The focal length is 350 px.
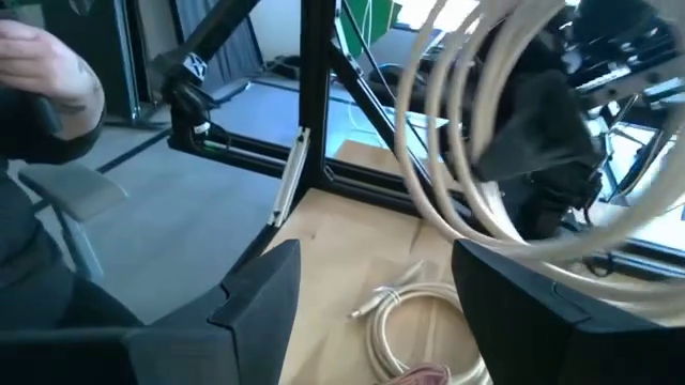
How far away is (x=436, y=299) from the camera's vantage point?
0.426m

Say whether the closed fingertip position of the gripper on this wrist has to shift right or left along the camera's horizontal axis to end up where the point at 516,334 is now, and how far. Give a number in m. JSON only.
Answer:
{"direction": "right", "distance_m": 0.025}

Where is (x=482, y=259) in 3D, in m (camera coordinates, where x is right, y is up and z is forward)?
(0.034, -0.017, 0.089)

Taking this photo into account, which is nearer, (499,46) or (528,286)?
(528,286)

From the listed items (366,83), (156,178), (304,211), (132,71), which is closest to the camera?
(366,83)

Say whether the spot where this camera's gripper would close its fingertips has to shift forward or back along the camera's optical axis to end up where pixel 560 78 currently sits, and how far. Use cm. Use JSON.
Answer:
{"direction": "forward", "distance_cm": 10.0}

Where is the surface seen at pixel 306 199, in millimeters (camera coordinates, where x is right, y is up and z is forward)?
(-69, -13, 558)

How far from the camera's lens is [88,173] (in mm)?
656

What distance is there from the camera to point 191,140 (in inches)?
23.86

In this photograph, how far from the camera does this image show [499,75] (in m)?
0.242

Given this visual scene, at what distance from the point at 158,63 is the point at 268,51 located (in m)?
2.942

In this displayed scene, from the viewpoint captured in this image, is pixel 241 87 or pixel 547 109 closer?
pixel 547 109

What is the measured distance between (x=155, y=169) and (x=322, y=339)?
1.861 meters

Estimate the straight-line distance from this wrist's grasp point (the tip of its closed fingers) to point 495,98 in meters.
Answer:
0.179

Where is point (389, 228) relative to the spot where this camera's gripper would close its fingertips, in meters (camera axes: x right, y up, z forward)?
(0.049, -0.037, 0.413)

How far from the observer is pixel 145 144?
2104mm

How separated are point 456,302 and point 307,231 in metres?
0.219

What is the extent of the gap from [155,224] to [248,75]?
192.4 centimetres

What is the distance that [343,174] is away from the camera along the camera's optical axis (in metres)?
0.602

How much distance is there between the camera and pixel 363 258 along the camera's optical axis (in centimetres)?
47.0

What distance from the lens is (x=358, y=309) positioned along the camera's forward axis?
0.385 m

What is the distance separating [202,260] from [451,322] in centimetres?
125.2

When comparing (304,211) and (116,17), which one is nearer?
(304,211)

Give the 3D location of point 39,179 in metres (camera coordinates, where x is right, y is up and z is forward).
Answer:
(-0.571, 0.023, 0.631)

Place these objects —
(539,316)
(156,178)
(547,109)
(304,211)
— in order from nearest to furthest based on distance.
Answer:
(539,316) < (547,109) < (304,211) < (156,178)

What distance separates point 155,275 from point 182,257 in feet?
0.393

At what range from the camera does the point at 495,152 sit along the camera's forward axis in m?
0.225
